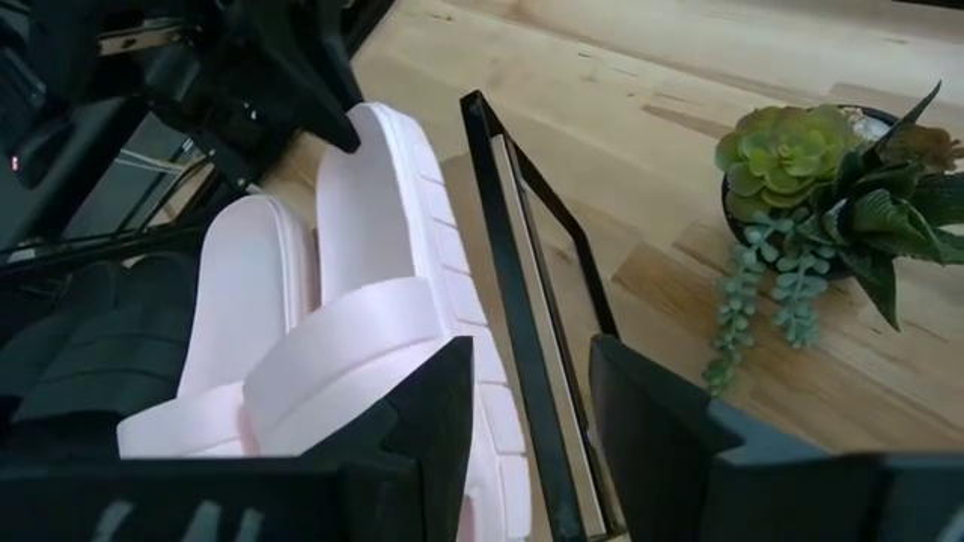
**Question:** left/right + up/down from the tool axis to the strap-up pink slide at column 292, row 366
A. left 0.084m / up 0.041m
B. left 0.084m / down 0.041m
C. right 0.084m / up 0.041m
D. right 0.084m / down 0.041m
**Answer:** B

**Question:** Tell me how much farther the gripper must advance to line up with the strap-up pink slide at column 292, row 366.
A. 0.103m
B. 0.060m
**Answer:** B

**Question:** Check whether the end effector's approach axis comes within 0.03m of the black frame bar at column 484, row 125.
A. No
B. Yes
**Answer:** A

**Question:** how far in front of the tool tip is the black frame bar at column 484, row 125, along the approach
A. 0.521m
B. 0.338m
C. 0.142m
D. 0.219m
**Answer:** C

